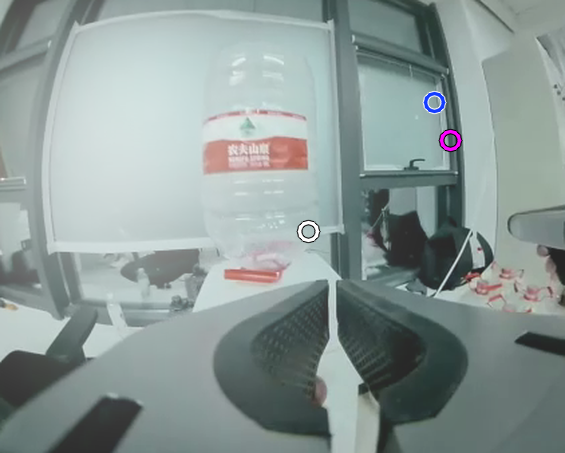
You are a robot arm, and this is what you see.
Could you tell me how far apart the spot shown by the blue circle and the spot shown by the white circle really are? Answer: ~143.9 centimeters
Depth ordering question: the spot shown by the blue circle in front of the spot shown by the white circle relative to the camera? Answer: no
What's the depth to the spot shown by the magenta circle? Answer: ~100.2 centimeters
